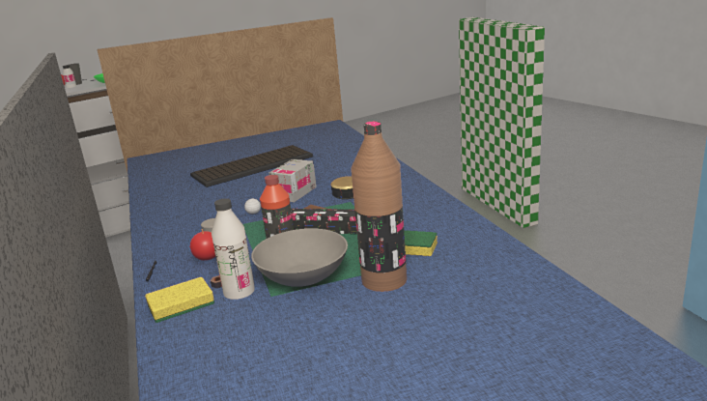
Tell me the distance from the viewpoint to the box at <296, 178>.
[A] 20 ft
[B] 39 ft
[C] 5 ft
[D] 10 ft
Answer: C
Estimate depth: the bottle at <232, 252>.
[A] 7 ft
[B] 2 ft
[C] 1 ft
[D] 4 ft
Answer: D
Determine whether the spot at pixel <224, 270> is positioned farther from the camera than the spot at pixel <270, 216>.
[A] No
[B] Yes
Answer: A
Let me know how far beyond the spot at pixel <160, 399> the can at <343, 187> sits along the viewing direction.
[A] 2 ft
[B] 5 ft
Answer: A
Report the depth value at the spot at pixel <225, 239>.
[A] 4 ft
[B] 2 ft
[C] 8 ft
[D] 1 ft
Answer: A
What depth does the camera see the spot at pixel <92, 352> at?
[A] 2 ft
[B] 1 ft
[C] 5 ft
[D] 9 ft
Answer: C
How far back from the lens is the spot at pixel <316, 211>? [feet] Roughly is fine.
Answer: 5 ft.
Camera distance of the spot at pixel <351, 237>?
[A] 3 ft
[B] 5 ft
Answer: B
